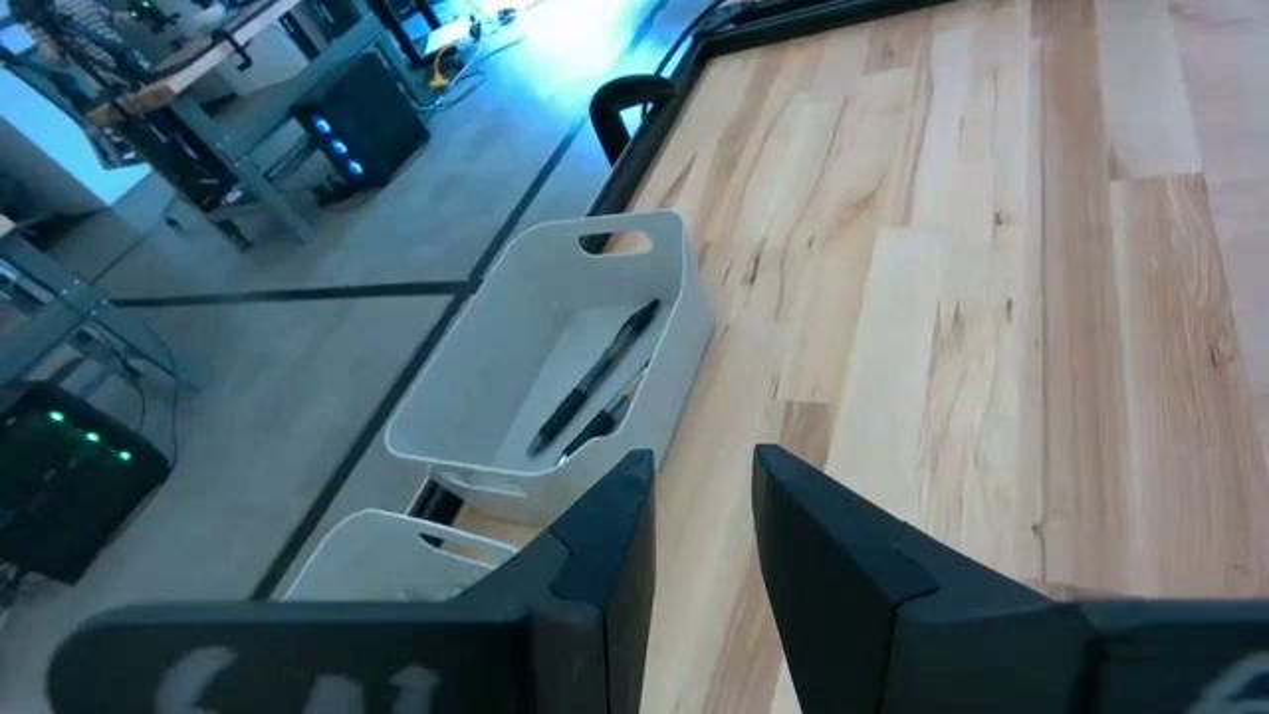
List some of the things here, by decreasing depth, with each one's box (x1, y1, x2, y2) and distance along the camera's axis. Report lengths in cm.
- black computer tower: [295, 54, 428, 186], 319.1 cm
- wooden desk: [87, 0, 299, 125], 270.9 cm
- black computer tower: [0, 383, 171, 583], 205.8 cm
- white plastic bin: [385, 210, 712, 526], 48.2 cm
- black pen: [527, 299, 660, 456], 46.2 cm
- black pen: [557, 363, 648, 464], 41.4 cm
- wooden desk: [633, 0, 1269, 712], 37.8 cm
- white plastic bin: [286, 510, 518, 601], 33.7 cm

